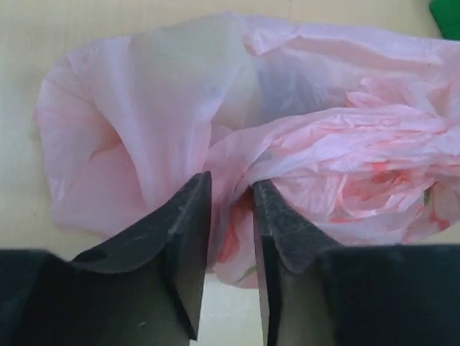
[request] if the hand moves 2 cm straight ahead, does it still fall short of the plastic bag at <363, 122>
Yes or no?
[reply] Yes.
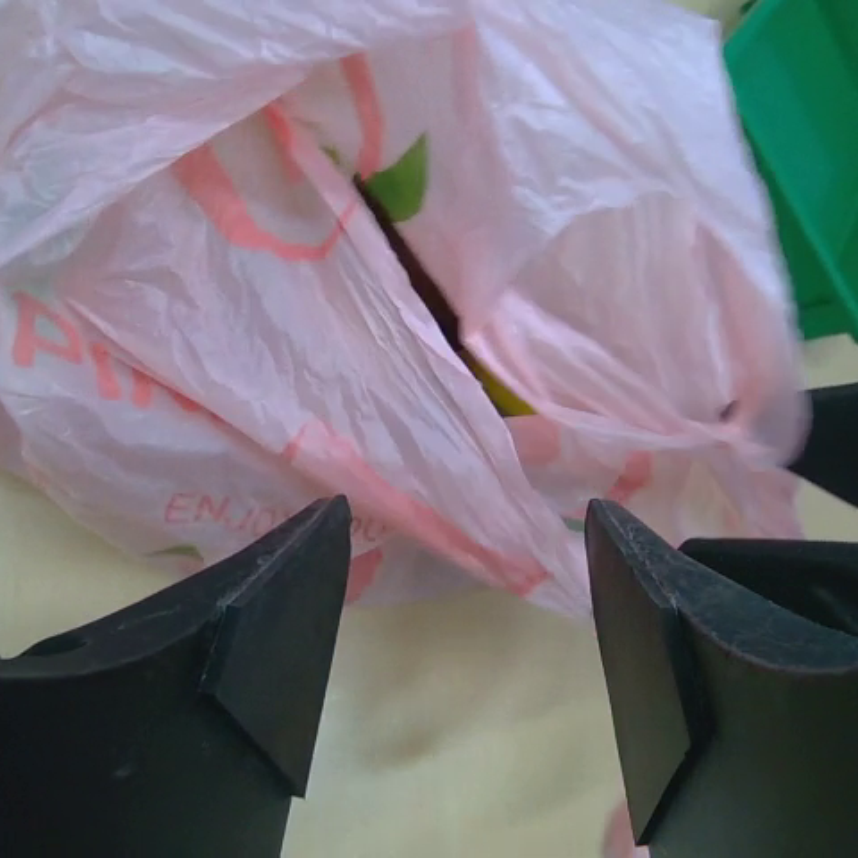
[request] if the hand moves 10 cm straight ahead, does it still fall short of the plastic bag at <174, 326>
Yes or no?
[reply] No.
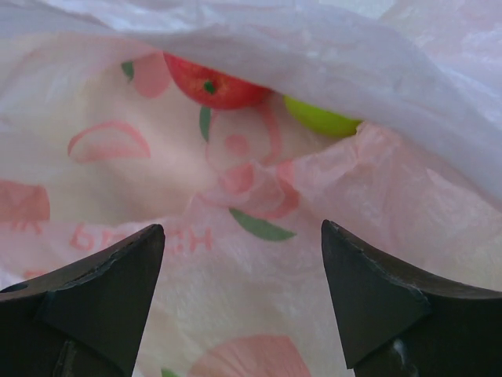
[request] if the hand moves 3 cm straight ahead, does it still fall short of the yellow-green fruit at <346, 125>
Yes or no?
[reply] Yes.
